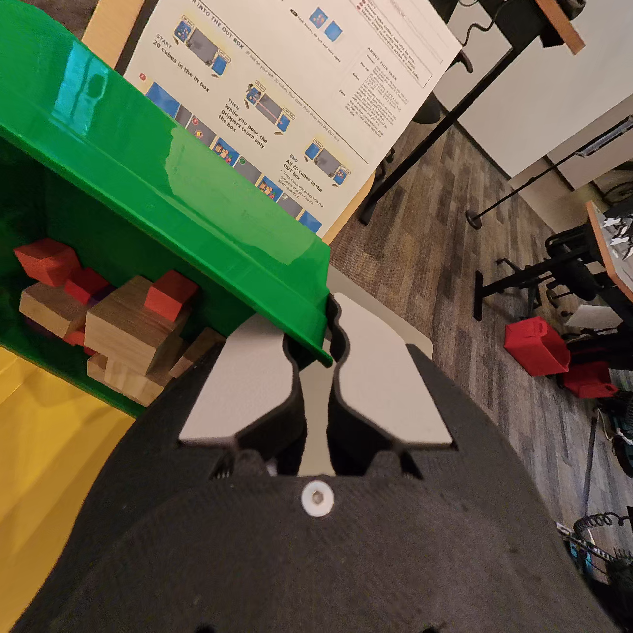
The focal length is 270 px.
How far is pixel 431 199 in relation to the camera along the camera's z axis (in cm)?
258.5

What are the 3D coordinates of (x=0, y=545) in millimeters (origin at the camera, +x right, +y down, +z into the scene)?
(-344, 249, 289)

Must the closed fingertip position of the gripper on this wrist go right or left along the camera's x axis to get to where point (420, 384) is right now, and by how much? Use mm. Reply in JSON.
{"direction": "right", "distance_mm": 30}

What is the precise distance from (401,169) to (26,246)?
200.9 centimetres

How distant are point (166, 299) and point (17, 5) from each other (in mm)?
150

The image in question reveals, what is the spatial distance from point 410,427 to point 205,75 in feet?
1.330

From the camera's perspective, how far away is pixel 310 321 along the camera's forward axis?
108mm

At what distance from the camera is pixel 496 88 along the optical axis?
3.201 meters

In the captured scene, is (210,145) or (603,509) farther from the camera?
(603,509)

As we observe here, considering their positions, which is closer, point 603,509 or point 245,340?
point 245,340

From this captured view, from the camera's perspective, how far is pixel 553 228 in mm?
4343

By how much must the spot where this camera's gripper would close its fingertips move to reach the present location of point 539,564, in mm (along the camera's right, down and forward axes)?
(37, 52, -99)

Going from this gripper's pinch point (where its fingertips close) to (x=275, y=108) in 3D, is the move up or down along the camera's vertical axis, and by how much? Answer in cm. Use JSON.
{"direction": "up", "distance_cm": 23.4}

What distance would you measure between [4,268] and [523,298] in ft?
11.888

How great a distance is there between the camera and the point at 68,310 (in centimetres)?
20.0

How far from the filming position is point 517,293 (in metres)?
2.814

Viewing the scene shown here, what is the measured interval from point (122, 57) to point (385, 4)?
12.70 inches

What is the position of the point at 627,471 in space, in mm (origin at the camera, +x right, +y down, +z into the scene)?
(3065, 1525, 2616)

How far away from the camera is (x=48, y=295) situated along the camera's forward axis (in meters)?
0.196

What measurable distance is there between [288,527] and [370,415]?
3.2cm

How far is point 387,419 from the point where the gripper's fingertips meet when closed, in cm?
8.5

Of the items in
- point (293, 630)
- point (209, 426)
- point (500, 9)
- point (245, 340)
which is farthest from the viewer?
point (500, 9)

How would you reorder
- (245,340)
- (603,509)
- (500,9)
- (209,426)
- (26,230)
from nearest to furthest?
(209,426), (245,340), (26,230), (500,9), (603,509)

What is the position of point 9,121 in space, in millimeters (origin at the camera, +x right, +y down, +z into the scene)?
(-83, -53, 72)

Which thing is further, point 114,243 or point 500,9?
point 500,9

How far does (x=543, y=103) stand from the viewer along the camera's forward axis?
316.7 centimetres

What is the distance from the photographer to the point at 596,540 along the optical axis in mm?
2024
